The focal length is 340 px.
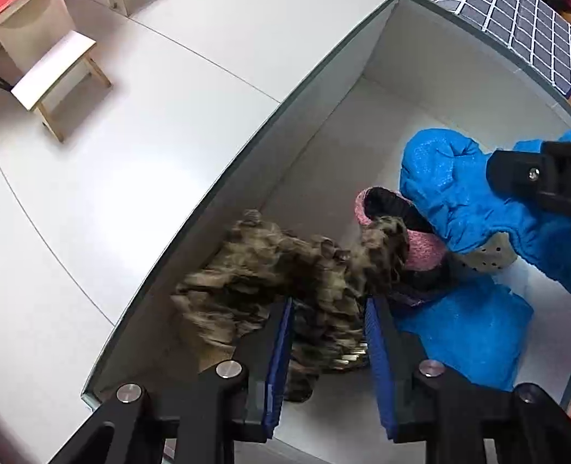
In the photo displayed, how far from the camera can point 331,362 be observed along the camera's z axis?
0.122 metres

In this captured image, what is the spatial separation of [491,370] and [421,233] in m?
0.085

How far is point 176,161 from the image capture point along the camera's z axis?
2.751ft

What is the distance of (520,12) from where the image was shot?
330 millimetres

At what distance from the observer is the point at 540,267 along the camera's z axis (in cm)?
9.6

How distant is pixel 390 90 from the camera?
25.7 centimetres

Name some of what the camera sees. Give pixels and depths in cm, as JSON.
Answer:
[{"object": "blurred leopard-print scrunchie", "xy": [271, 269], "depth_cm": 11.7}]

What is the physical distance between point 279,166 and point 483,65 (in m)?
0.162

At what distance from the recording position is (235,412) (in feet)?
0.227

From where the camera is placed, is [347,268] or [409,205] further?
[409,205]

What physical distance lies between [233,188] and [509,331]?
0.157 metres

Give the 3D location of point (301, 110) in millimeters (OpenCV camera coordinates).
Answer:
(7, -61, 161)

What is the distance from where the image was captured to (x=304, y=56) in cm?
95.8

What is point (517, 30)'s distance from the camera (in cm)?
31.5

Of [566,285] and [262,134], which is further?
[262,134]

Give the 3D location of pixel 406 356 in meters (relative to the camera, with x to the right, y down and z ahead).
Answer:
(0.032, 0.034, 0.081)

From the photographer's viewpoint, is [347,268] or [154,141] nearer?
[347,268]

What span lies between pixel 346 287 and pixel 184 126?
0.867 metres
